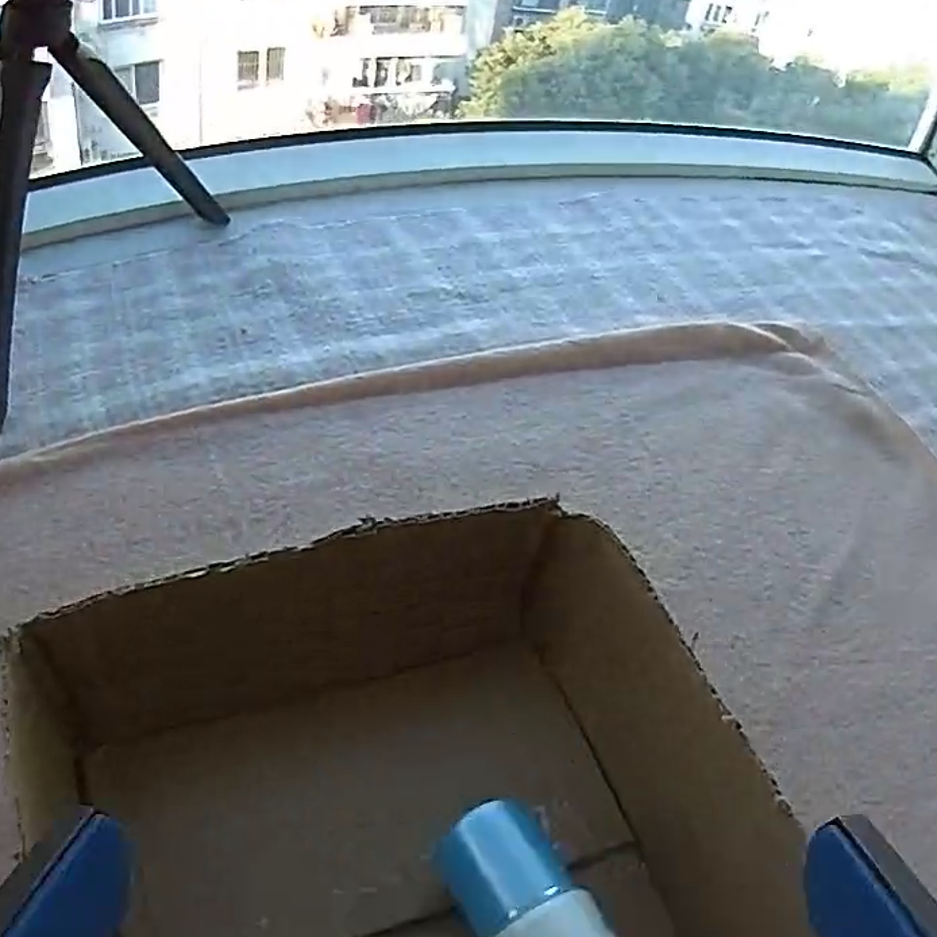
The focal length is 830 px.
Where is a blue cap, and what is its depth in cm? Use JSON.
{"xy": [502, 867], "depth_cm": 19.8}
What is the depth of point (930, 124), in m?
0.62
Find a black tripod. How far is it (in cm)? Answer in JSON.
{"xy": [18, 166], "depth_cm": 28.0}
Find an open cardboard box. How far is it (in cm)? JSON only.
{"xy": [315, 598], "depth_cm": 21.7}
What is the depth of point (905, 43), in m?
0.54
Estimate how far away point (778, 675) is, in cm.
28.4
